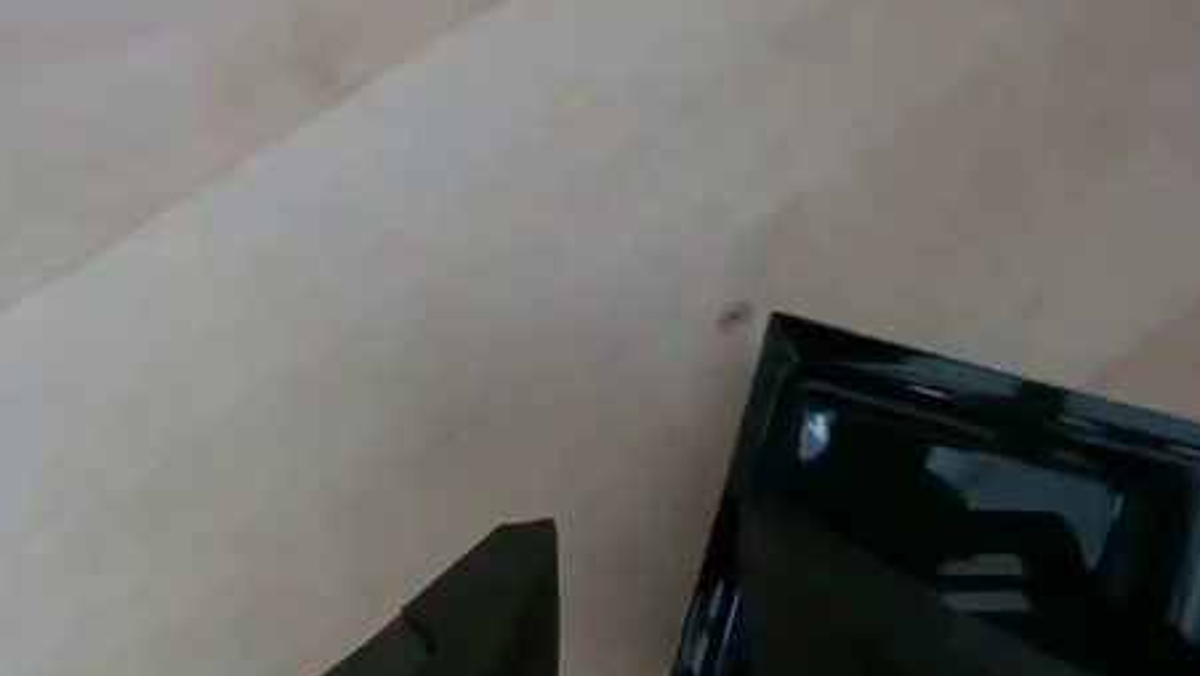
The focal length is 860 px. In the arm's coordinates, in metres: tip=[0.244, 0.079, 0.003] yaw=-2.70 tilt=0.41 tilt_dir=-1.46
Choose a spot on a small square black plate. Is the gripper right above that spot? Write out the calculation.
Small square black plate: pixel (980, 570)
Spot straight below the gripper: (621, 520)
Gap right in the picture ≈ 0.041 m
Gap up in the picture ≈ -0.005 m
Picture right, in the arm's axes = (cos(yaw), sin(yaw)) = (cos(-2.70), sin(-2.70)) = (-0.904, -0.427)
Picture up, in the arm's axes = (-sin(yaw), cos(yaw)) = (0.427, -0.904)
Move = gap right · picture right + gap up · picture up = 0.041 · (-0.904, -0.427) + (-0.005) · (0.427, -0.904) = (-0.039, -0.013) m
Goal = tip + move = (0.244, 0.079) + (-0.039, -0.013) = (0.205, 0.066) m
Distance to move = √((-0.039)² + (-0.013)²) = 0.041 m
Lined up (within 0.02 m)? 0.041 ≥ 0.02, so no
